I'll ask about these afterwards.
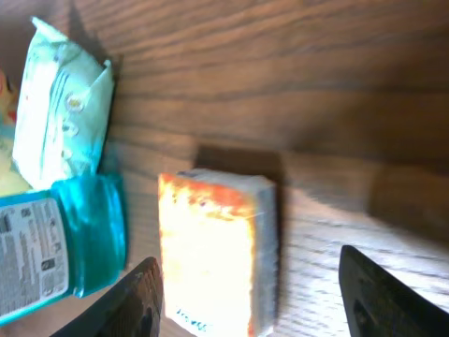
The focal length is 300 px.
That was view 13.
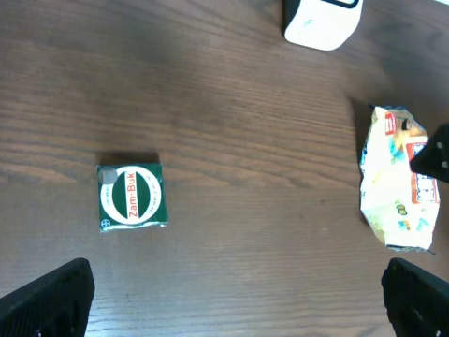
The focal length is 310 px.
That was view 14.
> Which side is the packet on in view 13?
left
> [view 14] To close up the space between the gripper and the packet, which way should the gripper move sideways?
right
